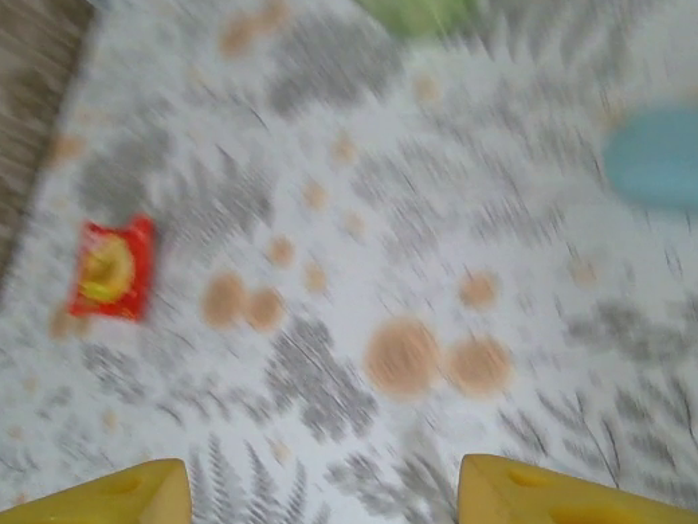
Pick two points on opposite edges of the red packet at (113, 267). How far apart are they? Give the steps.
Real size ≈ 7.4 cm
Endpoints: (106, 314), (120, 228)
Size in pixels = √((120 - 106)² + (314 - 228)²) = 87 px
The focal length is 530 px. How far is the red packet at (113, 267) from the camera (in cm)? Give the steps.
Distance = focal length × real size / size in pixels = 530 × 7.4 / 87 = 45.1 cm
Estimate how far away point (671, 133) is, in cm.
20.9
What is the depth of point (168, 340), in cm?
39.5
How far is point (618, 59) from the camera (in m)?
0.26
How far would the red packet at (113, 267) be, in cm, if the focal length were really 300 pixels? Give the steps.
Distance = focal length × real size / size in pixels = 300 × 7.4 / 87 = 25.5 cm
